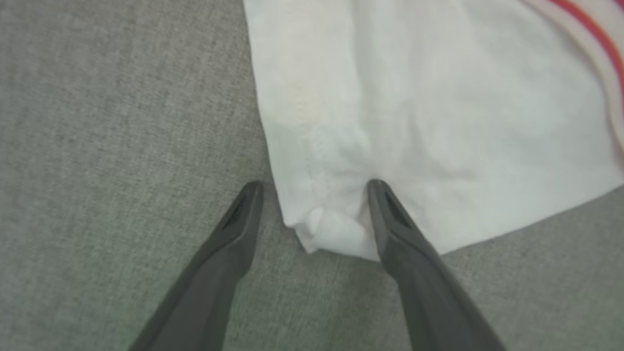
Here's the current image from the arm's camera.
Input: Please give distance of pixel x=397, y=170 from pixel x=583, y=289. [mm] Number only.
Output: 94
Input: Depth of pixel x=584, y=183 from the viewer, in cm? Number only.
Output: 10.6
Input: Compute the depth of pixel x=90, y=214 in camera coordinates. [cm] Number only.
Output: 8.3
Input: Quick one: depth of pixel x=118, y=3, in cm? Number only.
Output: 7.7
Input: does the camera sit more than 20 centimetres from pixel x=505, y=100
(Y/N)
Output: N.
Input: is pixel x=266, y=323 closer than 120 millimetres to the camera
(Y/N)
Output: Y.
